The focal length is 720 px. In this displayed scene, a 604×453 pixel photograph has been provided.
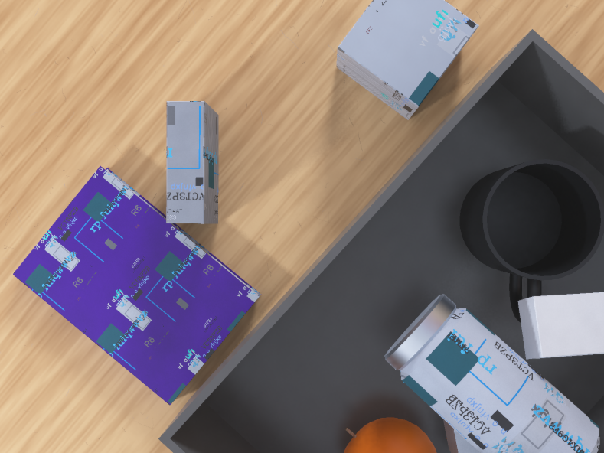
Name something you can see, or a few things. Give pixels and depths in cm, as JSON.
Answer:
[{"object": "book", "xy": [136, 284], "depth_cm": 59.7}, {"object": "box", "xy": [191, 163], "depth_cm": 54.3}, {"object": "mug", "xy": [533, 223], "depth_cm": 59.8}, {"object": "jar", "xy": [488, 388], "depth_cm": 47.9}]

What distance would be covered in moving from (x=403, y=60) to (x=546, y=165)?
13.1 cm

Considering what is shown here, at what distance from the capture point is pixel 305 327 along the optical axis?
60.9cm

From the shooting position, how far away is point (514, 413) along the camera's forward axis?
476mm

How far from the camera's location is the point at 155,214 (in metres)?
0.60

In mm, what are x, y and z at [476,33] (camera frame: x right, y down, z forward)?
(148, -163, 606)

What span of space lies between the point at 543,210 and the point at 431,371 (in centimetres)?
19.3

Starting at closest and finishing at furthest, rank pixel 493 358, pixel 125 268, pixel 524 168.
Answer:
1. pixel 493 358
2. pixel 524 168
3. pixel 125 268

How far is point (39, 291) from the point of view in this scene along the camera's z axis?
60.0 centimetres

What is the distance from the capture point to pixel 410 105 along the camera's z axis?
0.55 meters

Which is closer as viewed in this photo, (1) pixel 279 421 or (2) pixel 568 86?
(2) pixel 568 86

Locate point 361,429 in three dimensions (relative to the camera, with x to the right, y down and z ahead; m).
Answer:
(0.048, 0.162, 0.572)

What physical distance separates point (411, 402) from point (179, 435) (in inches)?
8.01

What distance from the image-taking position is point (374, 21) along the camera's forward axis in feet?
1.77

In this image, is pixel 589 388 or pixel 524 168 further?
pixel 589 388

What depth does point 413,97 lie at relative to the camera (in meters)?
0.54

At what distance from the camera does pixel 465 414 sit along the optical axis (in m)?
0.49

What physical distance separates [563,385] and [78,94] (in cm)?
48.1
